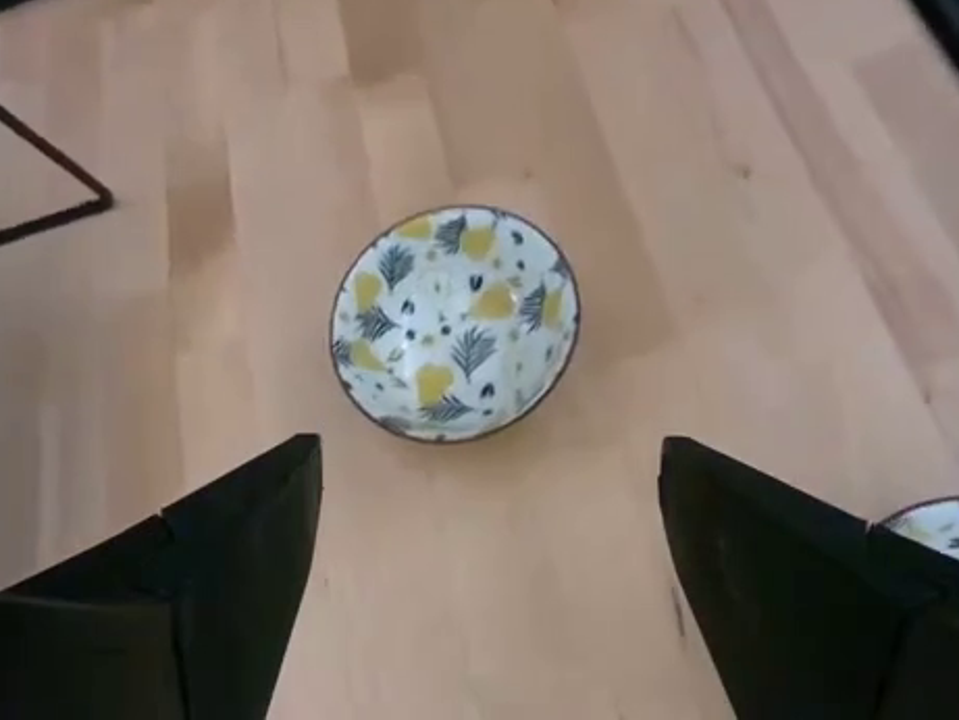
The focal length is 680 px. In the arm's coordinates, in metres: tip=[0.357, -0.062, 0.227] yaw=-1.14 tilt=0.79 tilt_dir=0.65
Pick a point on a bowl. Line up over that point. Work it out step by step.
Bowl: at (456, 323)
Spot straight below the gripper: (560, 589)
Error right in the image ≈ -0.044 m
Error up in the image ≈ 0.137 m
Image right, in the arm's axes = (cos(yaw), sin(yaw)) = (cos(-1.14), sin(-1.14)) = (0.418, -0.909)
Image up, in the arm's axes = (-sin(yaw), cos(yaw)) = (0.909, 0.418)
Move = error right × image right + error up × image up = -0.044 × (0.418, -0.909) + 0.137 × (0.909, 0.418) = (0.106, 0.097) m
New position = tip + move = (0.357, -0.062) + (0.106, 0.097) = (0.463, 0.035) m
Length of the move = √(0.106² + 0.097²) = 0.144 m
Lined up to begin with (within 0.02 m)? 0.144 ≥ 0.02, so no
